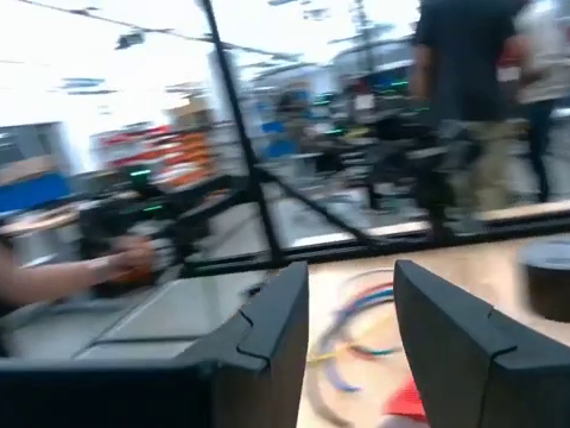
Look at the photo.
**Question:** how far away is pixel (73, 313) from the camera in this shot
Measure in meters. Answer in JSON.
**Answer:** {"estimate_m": 3.25}

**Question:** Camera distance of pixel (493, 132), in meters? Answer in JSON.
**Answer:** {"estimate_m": 1.56}

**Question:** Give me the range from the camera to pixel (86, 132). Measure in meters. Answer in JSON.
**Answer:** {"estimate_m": 4.56}

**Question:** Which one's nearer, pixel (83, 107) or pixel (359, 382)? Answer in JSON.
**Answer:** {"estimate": "pixel (359, 382)"}

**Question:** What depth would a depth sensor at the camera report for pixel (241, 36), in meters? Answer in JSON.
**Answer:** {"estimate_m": 5.14}

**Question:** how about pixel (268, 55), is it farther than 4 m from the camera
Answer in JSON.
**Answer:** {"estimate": true}

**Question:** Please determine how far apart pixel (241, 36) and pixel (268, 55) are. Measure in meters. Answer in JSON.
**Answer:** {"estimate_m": 0.46}

